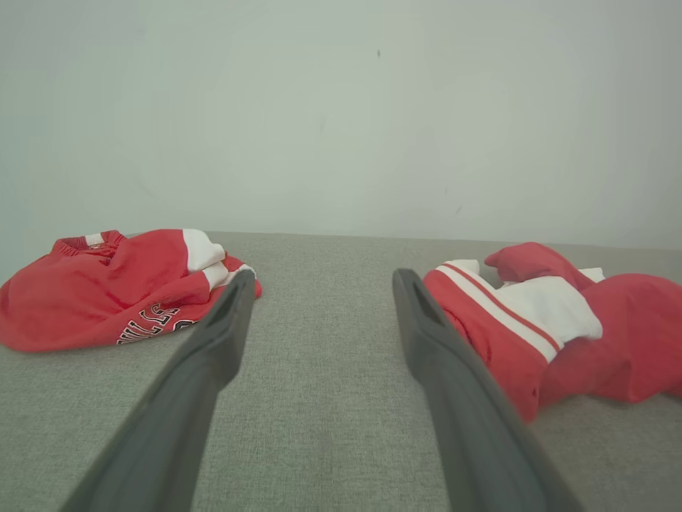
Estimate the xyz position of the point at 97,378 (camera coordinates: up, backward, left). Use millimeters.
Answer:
(-92, -239, 182)

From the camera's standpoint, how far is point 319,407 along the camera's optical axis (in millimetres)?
231

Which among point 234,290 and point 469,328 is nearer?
point 234,290

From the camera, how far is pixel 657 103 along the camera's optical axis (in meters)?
0.612

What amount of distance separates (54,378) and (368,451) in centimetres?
23.7

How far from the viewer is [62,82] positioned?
0.521 meters

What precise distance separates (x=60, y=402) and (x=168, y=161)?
462 mm

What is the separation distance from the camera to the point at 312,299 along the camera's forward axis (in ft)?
1.096

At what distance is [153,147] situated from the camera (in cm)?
57.3

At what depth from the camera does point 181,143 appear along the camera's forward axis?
57.4 cm

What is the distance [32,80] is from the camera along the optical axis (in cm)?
51.5

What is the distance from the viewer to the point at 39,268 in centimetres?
29.3

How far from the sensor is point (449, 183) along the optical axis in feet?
2.107

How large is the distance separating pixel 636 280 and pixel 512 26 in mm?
464

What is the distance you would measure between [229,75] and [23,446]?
0.536m

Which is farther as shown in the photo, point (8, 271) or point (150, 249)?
point (8, 271)

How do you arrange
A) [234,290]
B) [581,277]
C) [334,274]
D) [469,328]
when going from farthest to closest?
[334,274]
[581,277]
[469,328]
[234,290]

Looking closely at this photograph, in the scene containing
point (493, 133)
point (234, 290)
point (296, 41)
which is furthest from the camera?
point (493, 133)

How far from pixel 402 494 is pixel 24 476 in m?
0.221

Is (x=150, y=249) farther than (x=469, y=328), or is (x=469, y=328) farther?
(x=150, y=249)

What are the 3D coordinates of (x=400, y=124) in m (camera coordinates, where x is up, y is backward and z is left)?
(0.221, -0.594, -0.100)

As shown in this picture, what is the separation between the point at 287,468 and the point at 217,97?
0.549m

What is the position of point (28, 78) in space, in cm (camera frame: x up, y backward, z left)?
(28.6, -51.3, 50.0)
